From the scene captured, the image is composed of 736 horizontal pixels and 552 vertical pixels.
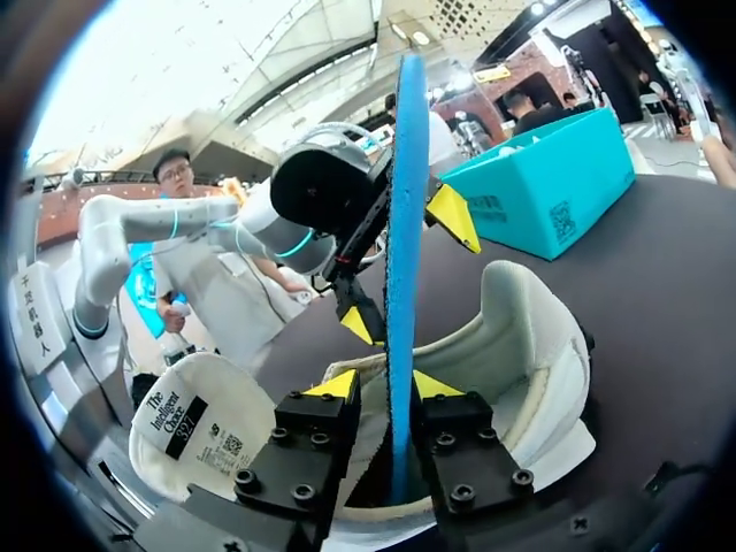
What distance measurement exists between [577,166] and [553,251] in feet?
0.414

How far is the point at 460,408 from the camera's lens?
0.074 meters

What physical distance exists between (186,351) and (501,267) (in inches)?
89.31

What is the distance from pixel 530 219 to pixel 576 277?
0.093m

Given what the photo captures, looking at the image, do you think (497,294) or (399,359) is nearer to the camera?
(399,359)

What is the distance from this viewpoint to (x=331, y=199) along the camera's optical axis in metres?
0.193

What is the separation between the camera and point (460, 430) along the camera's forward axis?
0.069 metres

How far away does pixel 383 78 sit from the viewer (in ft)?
15.689

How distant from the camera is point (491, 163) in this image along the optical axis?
0.852ft

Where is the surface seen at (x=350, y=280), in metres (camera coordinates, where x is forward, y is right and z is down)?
(0.209, -0.030, -0.002)

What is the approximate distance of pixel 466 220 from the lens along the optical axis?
0.442 feet

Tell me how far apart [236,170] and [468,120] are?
578.2cm

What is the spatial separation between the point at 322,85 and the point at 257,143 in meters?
2.310

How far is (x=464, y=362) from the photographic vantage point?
0.418ft

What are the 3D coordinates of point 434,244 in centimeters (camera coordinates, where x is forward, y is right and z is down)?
(62.0, 12.9, -10.1)

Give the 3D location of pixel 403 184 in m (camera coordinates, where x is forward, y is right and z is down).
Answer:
(0.060, 0.005, -0.026)

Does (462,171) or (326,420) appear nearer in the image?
(326,420)

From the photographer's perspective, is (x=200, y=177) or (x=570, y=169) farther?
(x=200, y=177)

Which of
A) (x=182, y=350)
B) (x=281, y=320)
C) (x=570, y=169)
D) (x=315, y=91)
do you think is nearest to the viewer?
(x=570, y=169)

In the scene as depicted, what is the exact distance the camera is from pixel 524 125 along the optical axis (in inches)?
43.10

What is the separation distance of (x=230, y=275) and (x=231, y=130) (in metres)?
5.768

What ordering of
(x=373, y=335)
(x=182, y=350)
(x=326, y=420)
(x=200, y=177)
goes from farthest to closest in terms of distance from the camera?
(x=200, y=177) → (x=182, y=350) → (x=373, y=335) → (x=326, y=420)

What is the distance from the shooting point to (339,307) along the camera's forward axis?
7.69 inches
